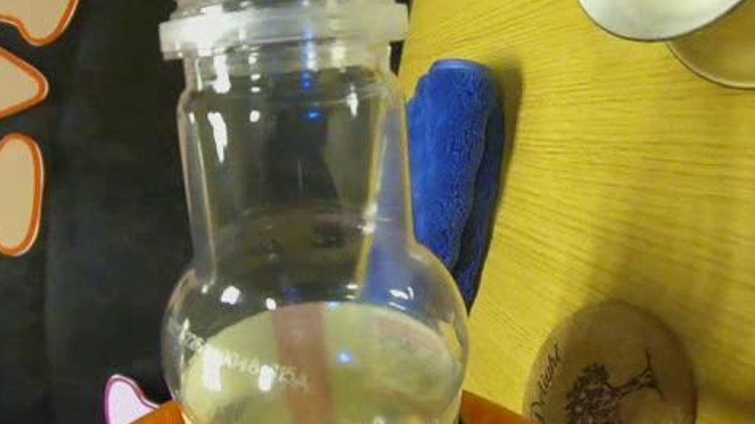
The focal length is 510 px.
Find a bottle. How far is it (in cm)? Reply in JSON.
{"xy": [317, 333], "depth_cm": 8.0}
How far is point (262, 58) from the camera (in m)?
0.073
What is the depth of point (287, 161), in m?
0.076
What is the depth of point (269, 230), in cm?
8.0
